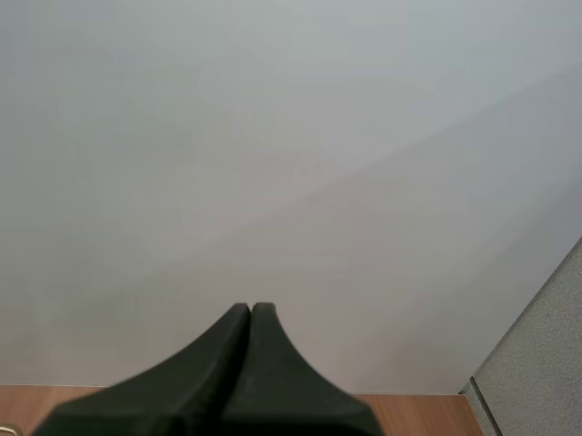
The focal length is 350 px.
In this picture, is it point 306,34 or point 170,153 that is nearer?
point 306,34

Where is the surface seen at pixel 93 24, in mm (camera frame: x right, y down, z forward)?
(-145, -144, 253)

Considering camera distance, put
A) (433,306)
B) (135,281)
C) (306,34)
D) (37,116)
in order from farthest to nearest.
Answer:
(433,306) > (135,281) > (37,116) > (306,34)

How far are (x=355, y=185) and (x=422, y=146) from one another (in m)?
0.073

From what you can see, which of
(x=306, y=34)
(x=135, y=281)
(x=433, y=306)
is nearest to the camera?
(x=306, y=34)

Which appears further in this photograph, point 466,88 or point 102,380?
point 102,380

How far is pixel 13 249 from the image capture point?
37.5 cm

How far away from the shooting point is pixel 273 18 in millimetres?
258

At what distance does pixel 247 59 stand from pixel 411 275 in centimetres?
31.1

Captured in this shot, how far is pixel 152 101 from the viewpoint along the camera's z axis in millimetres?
291

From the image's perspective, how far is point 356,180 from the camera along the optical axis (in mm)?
349

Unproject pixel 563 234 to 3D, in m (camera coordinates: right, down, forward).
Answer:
(0.320, 0.016, 0.413)

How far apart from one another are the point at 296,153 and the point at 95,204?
206 mm

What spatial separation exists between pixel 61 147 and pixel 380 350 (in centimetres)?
47.5

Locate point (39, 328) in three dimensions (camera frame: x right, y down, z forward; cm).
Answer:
(-33.1, 13.9, 45.4)

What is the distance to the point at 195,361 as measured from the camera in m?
0.071

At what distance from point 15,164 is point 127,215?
0.103 m

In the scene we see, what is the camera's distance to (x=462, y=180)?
1.174ft

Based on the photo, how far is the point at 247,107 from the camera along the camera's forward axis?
0.299 metres

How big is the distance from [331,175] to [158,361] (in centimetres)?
37.9

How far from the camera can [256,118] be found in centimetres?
30.6

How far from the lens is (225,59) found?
274 mm
